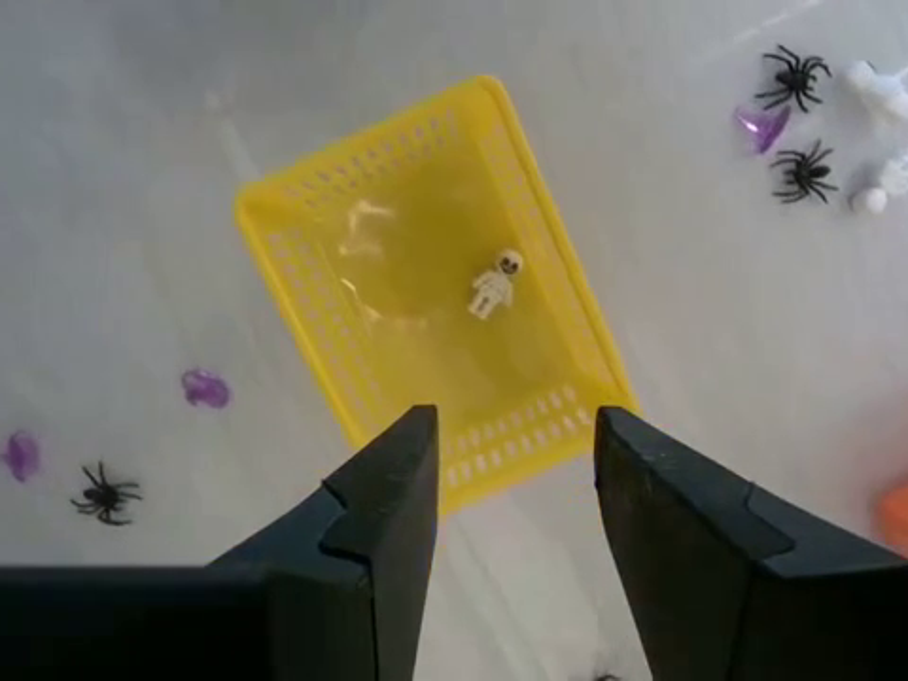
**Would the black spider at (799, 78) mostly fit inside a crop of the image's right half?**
yes

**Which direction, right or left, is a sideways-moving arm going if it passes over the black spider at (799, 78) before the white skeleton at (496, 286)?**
left

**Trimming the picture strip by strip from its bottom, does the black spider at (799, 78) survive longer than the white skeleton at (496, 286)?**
yes

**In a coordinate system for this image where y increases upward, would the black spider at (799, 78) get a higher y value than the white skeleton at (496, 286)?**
yes

